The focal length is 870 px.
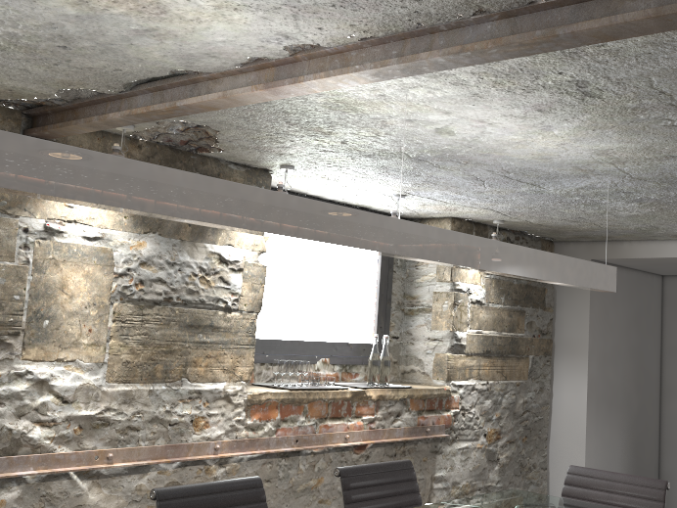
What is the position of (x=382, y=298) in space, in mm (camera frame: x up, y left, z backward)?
(-280, -279, -5552)

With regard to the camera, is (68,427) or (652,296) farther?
(652,296)

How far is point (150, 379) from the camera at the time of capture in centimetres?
382

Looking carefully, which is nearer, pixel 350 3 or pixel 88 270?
pixel 350 3

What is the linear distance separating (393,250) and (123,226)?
5.04 feet

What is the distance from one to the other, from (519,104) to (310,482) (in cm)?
253

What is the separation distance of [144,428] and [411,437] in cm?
186

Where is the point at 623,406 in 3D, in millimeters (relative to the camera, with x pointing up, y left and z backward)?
(-1189, -2221, -6711)

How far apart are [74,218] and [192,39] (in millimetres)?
1432

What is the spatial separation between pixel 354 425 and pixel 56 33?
2958 mm

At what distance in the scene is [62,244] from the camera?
11.5 feet

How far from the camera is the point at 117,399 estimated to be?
3.71 metres

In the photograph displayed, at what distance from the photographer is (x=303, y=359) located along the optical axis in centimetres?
503

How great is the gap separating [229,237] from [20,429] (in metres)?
1.27

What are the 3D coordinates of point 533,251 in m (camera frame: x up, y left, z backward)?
(0.01, -0.74, -3.26)

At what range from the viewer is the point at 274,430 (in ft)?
14.3

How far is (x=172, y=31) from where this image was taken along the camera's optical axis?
7.61ft

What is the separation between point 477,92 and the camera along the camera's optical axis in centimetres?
267

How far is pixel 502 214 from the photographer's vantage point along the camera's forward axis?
17.4 ft

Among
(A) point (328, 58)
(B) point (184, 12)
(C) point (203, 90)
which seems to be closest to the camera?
(B) point (184, 12)

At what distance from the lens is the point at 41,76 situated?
2875mm

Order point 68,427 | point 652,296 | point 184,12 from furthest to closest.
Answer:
point 652,296 > point 68,427 > point 184,12

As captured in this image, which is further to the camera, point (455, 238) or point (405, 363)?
point (405, 363)
